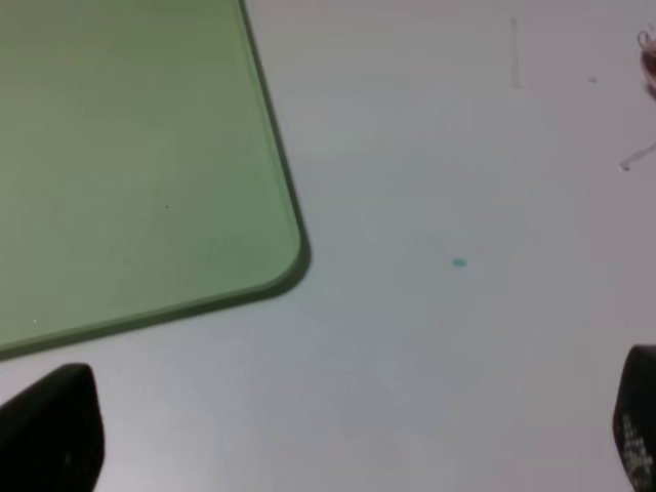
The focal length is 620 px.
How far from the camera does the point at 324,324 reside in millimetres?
391

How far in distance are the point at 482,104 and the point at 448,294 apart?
17.1 centimetres

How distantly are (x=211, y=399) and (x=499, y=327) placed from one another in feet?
0.59

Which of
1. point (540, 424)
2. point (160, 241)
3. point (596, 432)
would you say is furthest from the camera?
point (160, 241)

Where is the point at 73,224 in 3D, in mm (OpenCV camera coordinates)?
(-181, -18, 435)

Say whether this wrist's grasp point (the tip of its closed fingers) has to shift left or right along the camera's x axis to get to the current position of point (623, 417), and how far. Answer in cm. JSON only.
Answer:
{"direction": "right", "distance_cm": 4.2}

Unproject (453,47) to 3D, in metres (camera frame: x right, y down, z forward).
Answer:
(0.100, -0.168, 0.520)

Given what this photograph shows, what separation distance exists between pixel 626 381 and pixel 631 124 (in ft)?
1.37

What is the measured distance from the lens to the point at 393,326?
1.274 feet

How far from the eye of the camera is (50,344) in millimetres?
391

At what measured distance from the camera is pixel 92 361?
1.259 ft

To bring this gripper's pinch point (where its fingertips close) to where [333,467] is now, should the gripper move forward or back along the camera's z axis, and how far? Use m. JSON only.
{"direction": "forward", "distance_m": 0.221}

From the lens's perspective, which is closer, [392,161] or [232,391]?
[232,391]

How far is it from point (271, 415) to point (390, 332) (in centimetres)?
8.8

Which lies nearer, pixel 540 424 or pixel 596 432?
pixel 596 432

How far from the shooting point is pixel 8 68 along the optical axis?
0.52 metres

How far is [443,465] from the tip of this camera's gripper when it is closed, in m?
0.24

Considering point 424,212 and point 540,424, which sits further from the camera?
point 424,212

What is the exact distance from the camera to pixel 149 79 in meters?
0.51

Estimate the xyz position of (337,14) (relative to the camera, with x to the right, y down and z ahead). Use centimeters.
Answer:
(0.4, -20.6, 54.8)

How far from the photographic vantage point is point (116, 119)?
0.49m

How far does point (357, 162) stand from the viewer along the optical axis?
0.46 meters

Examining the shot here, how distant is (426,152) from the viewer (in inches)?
18.18

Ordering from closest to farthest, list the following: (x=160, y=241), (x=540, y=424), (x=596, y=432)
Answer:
(x=596, y=432)
(x=540, y=424)
(x=160, y=241)

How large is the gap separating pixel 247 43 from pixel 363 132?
0.452 ft

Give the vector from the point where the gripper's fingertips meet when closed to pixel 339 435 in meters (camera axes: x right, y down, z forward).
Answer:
(0.000, 0.075, 0.230)

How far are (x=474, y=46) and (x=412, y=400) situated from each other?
12.15 inches
